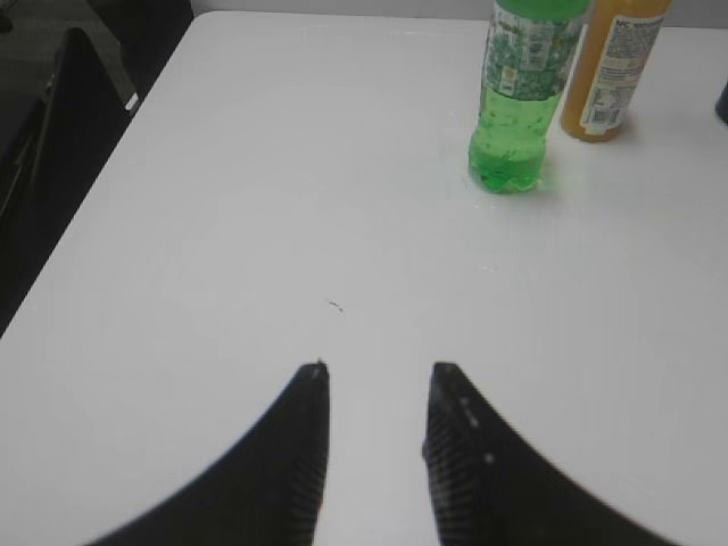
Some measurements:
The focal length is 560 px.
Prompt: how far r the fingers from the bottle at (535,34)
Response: 30.7 cm

